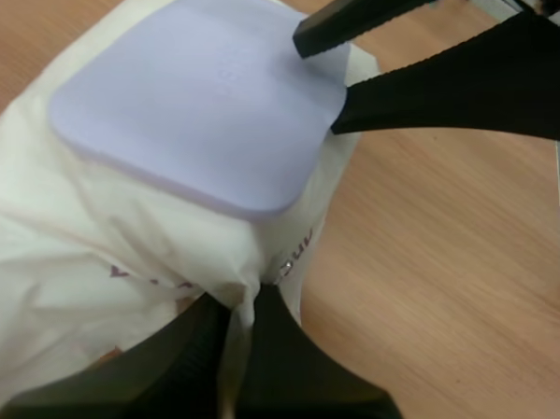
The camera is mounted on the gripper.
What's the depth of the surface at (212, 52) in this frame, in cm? approximately 11.6 cm
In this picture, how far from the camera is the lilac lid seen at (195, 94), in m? approximately 0.107 m
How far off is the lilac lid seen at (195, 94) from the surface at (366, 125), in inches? approximately 2.1 in
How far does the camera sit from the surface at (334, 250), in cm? approximately 19.6 cm
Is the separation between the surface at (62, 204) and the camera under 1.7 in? no
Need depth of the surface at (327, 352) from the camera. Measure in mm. approximately 165 mm
